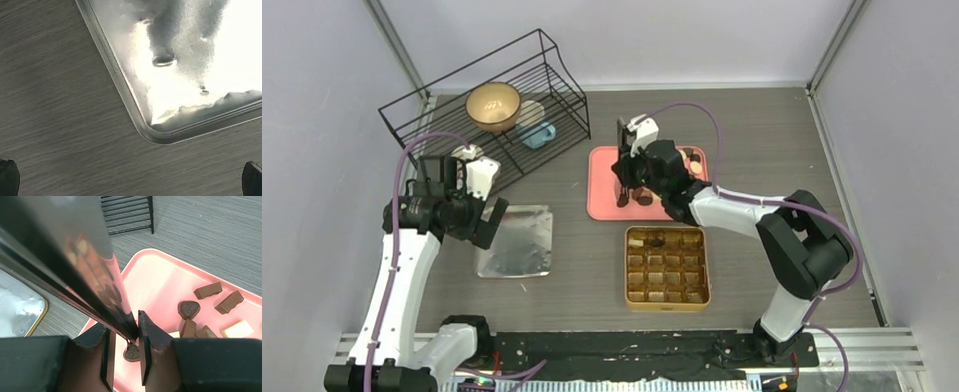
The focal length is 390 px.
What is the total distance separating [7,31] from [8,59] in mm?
22

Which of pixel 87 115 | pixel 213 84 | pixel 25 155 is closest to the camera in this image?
pixel 213 84

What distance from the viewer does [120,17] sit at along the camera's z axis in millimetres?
287

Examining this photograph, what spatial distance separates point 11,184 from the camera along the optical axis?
0.461ft

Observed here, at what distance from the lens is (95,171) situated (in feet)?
1.081

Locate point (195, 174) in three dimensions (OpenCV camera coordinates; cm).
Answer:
(5.2, 6.2, 31.5)

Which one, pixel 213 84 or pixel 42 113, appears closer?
pixel 213 84

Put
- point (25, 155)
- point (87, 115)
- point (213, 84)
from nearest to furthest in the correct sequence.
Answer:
1. point (213, 84)
2. point (87, 115)
3. point (25, 155)

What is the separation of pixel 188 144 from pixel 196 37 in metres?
0.084

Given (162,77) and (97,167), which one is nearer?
(162,77)

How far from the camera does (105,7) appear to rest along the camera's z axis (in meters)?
0.286

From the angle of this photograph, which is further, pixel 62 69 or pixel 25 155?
pixel 25 155

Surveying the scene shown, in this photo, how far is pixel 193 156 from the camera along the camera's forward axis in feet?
1.017

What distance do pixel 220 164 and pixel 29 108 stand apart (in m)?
0.160

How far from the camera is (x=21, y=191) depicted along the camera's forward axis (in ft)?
1.145

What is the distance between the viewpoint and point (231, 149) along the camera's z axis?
11.92 inches

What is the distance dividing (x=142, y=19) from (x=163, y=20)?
0.049ft

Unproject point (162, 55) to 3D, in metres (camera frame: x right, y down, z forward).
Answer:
(0.023, -0.031, 0.289)

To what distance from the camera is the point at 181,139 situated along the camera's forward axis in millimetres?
307

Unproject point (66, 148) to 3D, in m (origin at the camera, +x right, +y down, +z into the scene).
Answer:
(-0.054, 0.042, 0.328)

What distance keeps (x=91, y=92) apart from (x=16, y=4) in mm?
86

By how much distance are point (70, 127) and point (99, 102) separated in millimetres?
34

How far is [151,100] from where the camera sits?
301 mm
